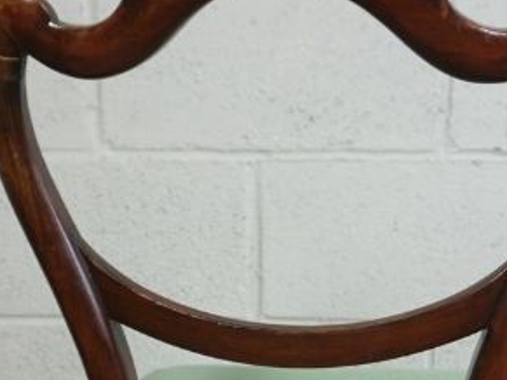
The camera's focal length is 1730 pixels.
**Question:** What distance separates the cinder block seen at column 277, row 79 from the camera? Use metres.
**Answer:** 2.109 metres

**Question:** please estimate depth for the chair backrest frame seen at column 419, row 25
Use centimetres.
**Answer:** 129.2 centimetres

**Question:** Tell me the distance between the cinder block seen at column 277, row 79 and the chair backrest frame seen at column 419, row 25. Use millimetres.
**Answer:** 835 millimetres

